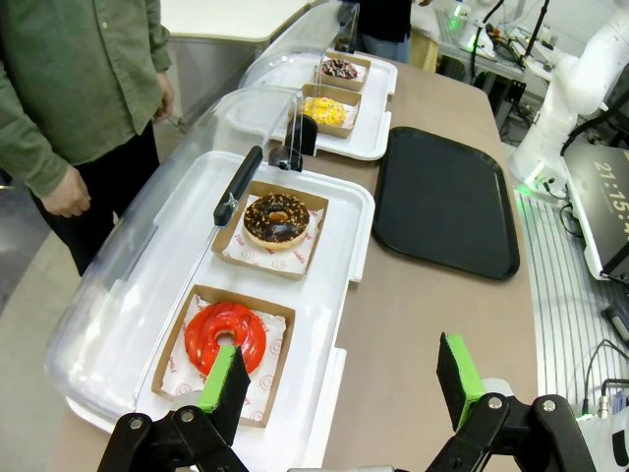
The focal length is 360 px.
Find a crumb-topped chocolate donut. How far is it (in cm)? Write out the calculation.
Position in the image: (276, 218)
Edge pixels: (244, 221), (308, 221)
Apparent size = 308 − 244 = 64 px
Actual size ≈ 9.1 cm
Depth = focal length × actual size ÷ apparent size = 360 × 9.1 ÷ 64 = 51.2 cm
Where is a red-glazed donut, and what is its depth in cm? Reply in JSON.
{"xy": [219, 319], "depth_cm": 38.7}
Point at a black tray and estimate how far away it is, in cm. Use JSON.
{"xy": [444, 213], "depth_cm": 59.5}
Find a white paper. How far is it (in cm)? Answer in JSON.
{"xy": [182, 378], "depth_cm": 36.5}
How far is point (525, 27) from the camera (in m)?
2.034
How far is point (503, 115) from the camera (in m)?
1.788
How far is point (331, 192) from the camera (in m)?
0.572
